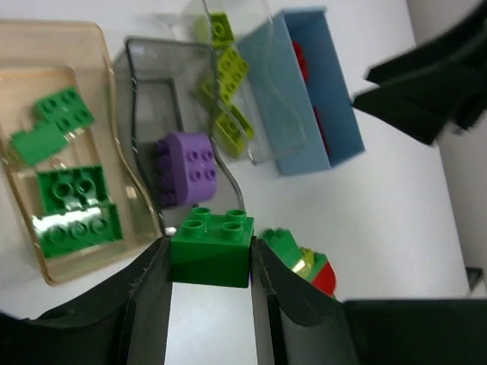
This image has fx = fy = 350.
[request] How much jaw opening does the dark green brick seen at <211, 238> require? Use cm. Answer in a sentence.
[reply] From the image, the width of the dark green brick seen at <211, 238> is estimated at 3.0cm.
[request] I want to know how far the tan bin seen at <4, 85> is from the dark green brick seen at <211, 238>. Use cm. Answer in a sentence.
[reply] The estimated distance from the dark green brick seen at <211, 238> to the tan bin seen at <4, 85> is 22.1cm.
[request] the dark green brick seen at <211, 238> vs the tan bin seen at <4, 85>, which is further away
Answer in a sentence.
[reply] Between the dark green brick seen at <211, 238> and the tan bin seen at <4, 85>, the greater distance from the camera belongs to the tan bin.
